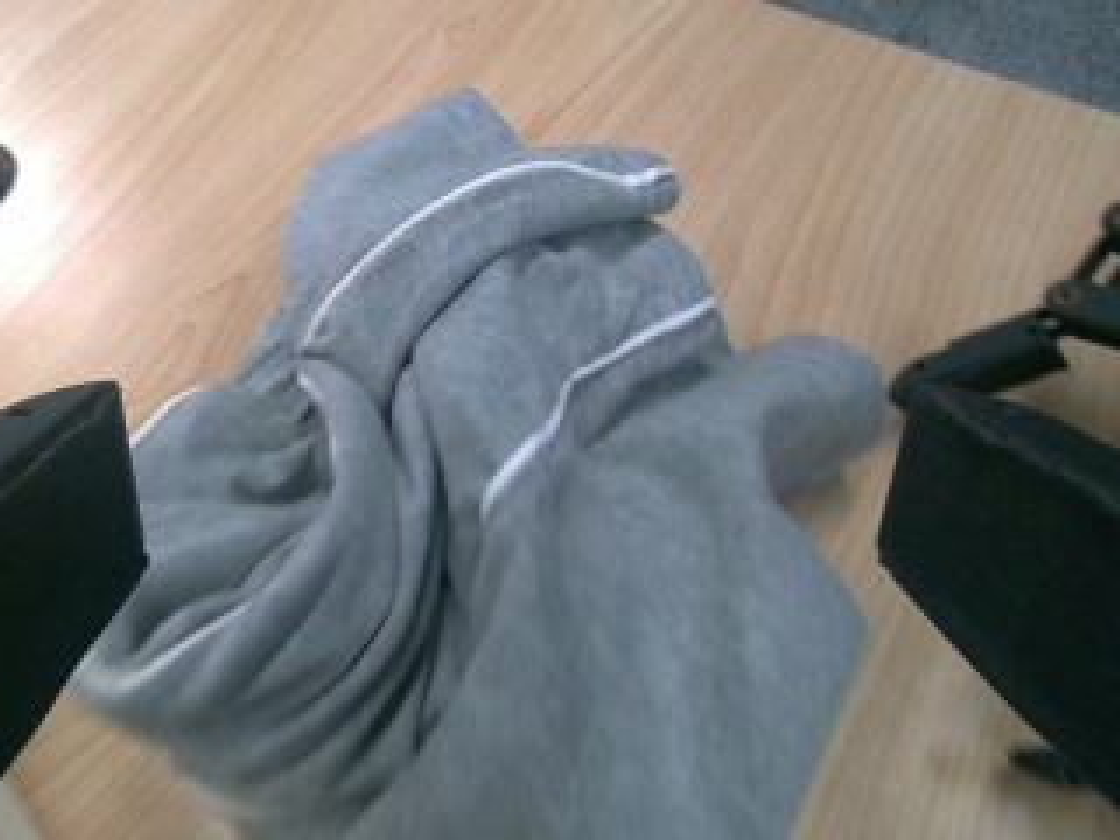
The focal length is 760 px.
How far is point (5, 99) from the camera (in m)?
0.32
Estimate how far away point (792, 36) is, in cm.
30.6
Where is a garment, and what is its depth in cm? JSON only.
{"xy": [509, 526], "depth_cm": 14.7}
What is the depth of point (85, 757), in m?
0.20
